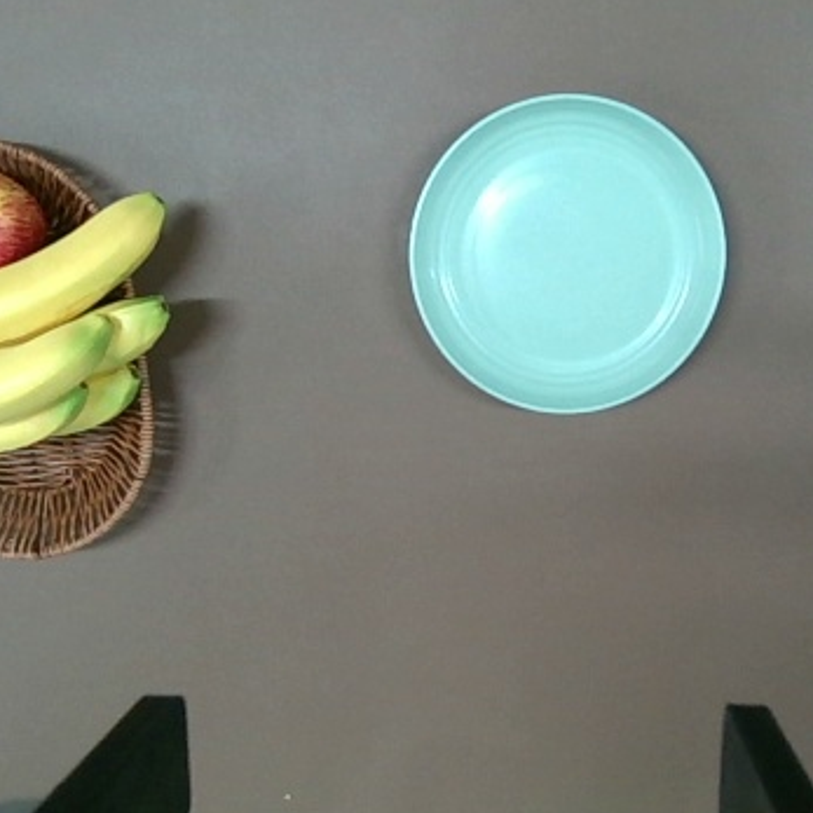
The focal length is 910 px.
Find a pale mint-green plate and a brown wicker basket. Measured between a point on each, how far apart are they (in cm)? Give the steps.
Pale mint-green plate: pixel (568, 254), depth ≈ 59.2 cm
Brown wicker basket: pixel (15, 502), depth ≈ 63.4 cm
Difference across the image ≈ 42.0 cm
Depth difference = 63.4 − 59.2 = 4.2 cm
Total distance = √(difference across the image² + depth difference²) = √(42.0² + 4.2²) = 42.2 cm
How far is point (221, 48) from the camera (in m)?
0.57
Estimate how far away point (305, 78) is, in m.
0.58
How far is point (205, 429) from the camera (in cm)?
63.1
